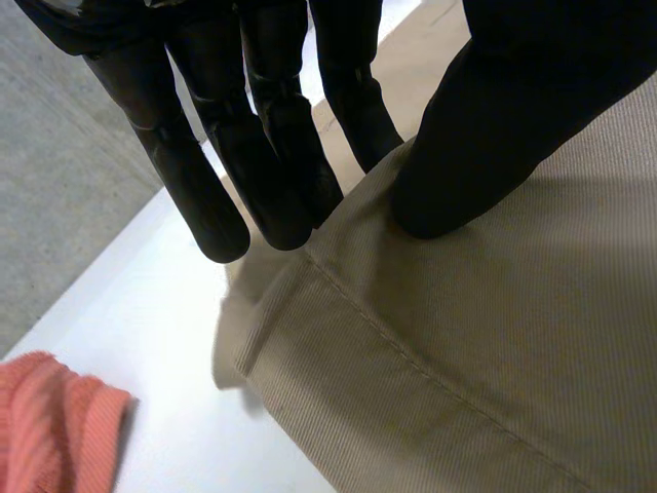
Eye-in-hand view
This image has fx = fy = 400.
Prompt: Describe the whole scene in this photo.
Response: A black robotic hand with several fingers is gripping or touching a piece of brown, finely ribbed fabric with a stitched seam. The fabric lies on a smooth white surface, and a coral-coloured cloth is partly visible in the lower left corner. A plain grey floor can be seen beyond the edge of the surface.

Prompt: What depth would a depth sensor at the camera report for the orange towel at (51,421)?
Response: 188 millimeters.

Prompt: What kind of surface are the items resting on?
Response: They are resting on a smooth white surface that looks like a tabletop.

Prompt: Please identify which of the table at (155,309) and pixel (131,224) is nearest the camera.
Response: The table at (155,309).

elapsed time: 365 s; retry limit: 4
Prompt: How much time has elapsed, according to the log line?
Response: The elapsed time is 365 s.

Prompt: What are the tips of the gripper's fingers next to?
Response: The fingertips are at a fold of the brown fabric.

